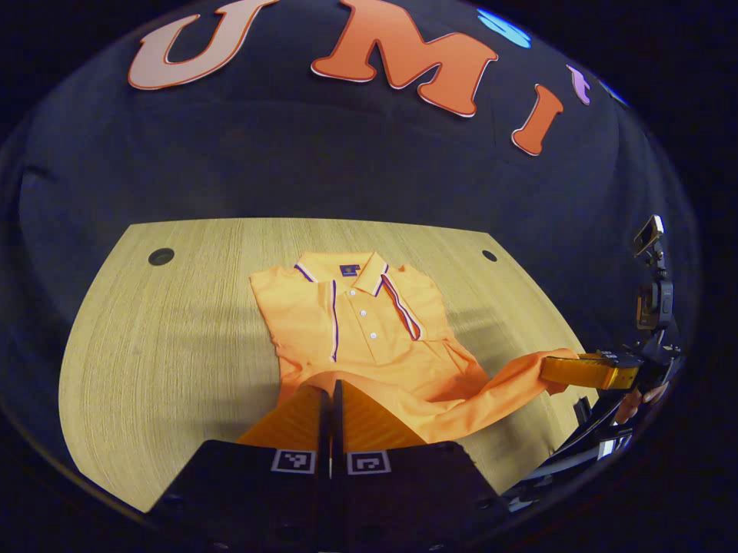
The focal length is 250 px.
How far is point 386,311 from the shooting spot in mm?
416

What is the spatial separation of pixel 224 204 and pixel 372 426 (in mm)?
591

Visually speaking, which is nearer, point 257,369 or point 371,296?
point 257,369

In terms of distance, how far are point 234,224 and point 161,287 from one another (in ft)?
0.853

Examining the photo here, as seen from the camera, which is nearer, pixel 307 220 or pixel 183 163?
pixel 183 163

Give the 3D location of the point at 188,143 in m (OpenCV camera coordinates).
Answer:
(-0.348, -0.317, 0.326)

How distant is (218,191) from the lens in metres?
0.453

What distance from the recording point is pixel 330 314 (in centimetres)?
37.2

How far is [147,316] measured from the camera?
0.882 ft

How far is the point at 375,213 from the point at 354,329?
1.306 feet

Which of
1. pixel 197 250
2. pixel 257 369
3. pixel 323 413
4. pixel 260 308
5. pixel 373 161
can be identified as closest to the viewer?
pixel 323 413

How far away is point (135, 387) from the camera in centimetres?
17.9

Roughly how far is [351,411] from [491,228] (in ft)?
2.893

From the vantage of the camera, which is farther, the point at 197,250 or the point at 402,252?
the point at 402,252

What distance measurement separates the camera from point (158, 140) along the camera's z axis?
0.284 metres

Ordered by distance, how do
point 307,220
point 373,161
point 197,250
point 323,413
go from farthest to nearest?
point 307,220 > point 373,161 > point 197,250 > point 323,413

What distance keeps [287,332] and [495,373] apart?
361mm

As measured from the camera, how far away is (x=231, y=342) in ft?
0.966

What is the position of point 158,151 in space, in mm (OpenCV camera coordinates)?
(-421, -309, 304)

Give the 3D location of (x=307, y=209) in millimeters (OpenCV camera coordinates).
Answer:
(-149, -191, 576)

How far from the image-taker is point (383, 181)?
1.831ft

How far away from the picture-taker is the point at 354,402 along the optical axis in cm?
11.6

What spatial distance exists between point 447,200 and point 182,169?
2.239 feet
